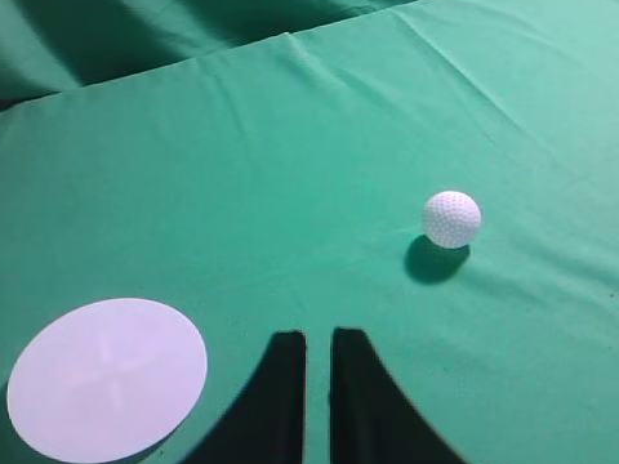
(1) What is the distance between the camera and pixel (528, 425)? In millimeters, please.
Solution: 348mm
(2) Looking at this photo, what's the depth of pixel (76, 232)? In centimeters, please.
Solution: 51.3cm
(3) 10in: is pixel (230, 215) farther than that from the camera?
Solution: Yes
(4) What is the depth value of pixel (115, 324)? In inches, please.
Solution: 16.7in
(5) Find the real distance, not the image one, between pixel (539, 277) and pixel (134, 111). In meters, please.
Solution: 0.426m
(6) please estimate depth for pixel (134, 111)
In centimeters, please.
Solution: 64.3cm
